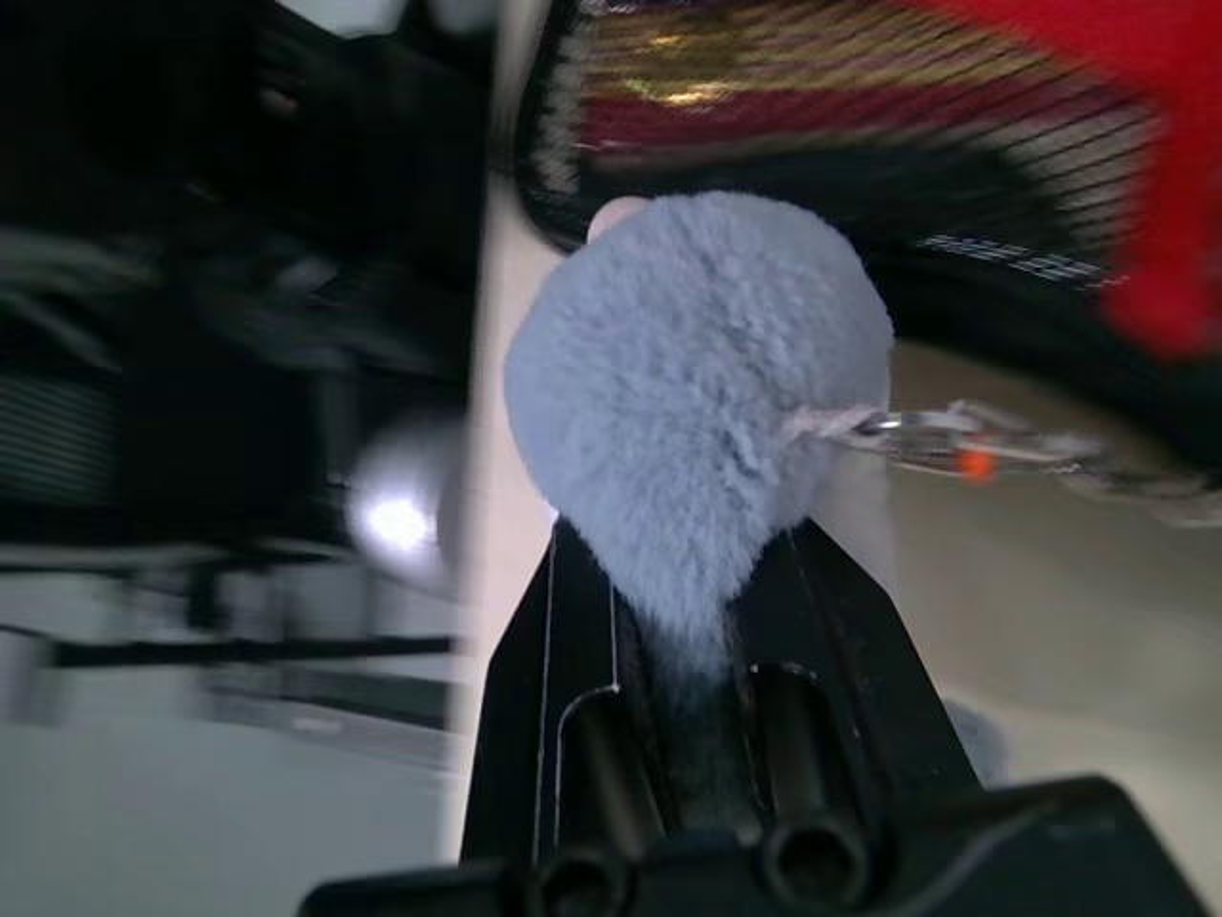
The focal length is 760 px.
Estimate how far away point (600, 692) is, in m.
0.062
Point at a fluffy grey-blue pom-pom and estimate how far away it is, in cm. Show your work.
Position in the image: (718, 314)
Edge pixels: (532, 313), (818, 485)
Size in the image = sqrt((818 - 532)^2 + (485 - 313)^2) = 334 px
True size: about 3.3 cm
Distance = focal length * true size / size in the image = 760 * 3.3 / 334 = 7.5 cm
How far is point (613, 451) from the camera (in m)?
0.069
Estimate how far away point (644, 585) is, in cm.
6.9
